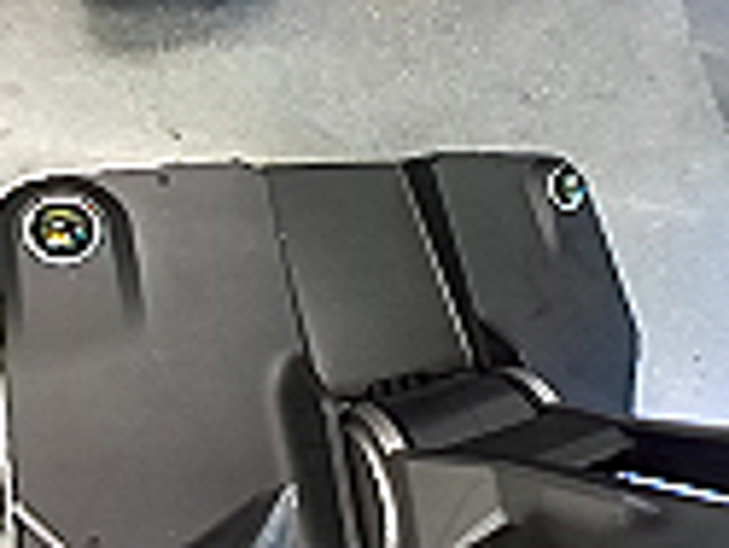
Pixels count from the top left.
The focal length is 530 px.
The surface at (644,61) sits 127.1 centimeters from the camera.
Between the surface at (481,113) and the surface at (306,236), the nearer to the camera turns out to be the surface at (306,236).
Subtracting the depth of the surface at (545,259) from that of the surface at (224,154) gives 16.1 centimeters.
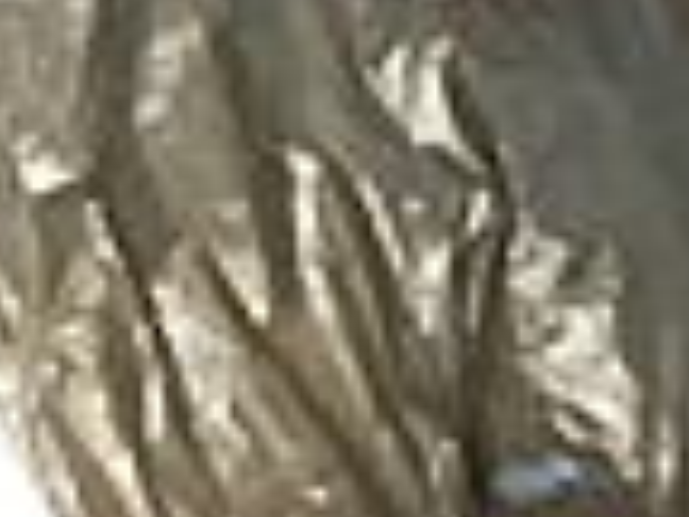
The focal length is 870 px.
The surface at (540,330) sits 11.7 centimeters from the camera.
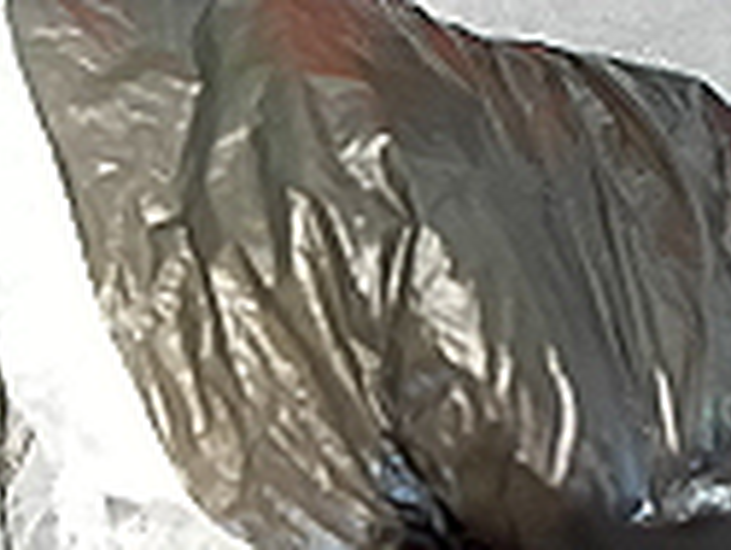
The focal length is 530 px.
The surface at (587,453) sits 11.6 centimeters from the camera.
